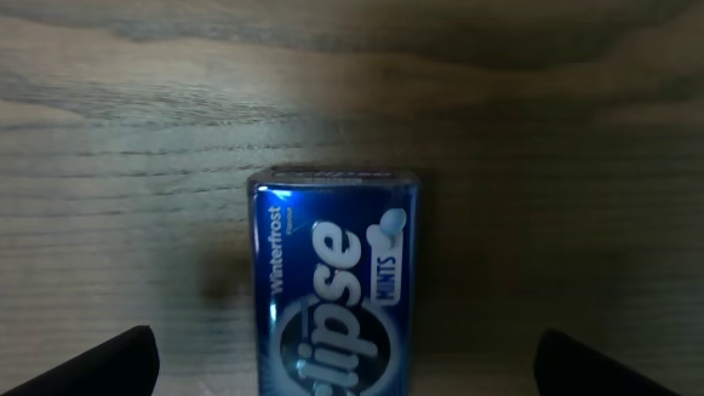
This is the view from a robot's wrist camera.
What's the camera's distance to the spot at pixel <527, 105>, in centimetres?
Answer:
11.2cm
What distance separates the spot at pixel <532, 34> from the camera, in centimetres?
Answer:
10.8cm
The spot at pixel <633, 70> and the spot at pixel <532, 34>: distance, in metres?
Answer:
0.031m
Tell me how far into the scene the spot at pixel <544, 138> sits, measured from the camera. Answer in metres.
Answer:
0.113m
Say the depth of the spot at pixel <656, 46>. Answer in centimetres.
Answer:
11.0cm
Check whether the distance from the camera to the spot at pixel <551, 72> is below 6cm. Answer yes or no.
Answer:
no
